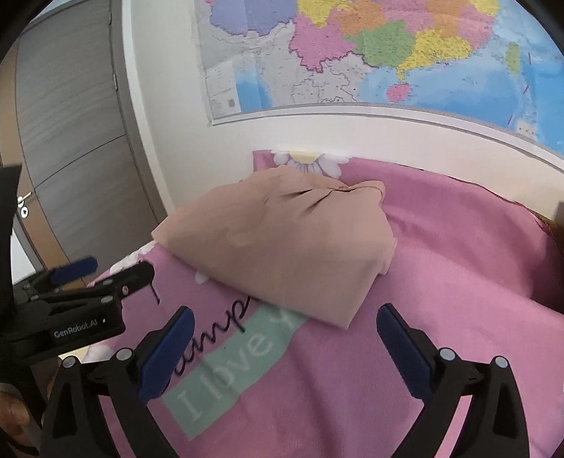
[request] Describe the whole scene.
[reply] A crumpled pinkish-beige cloth lies on a bed covered with a pink sheet that has lettering and flowers on it. A colourful map hangs on the white wall behind, and a grey door is on the left. Black gripper parts with bluish tips reach in from the bottom and left edges.
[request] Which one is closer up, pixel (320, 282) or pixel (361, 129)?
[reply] Pixel (320, 282)
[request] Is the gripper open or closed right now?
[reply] The gripper is open, with a wide gap between its two fingers.
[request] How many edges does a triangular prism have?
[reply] A triangular prism has nine edges.
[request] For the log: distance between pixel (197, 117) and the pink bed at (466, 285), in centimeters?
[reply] 74.7 centimeters
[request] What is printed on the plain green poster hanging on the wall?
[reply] The poster on the wall isn't plain green; it is a map with regions in many colours.
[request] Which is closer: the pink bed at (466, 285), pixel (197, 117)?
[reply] The pink bed at (466, 285)
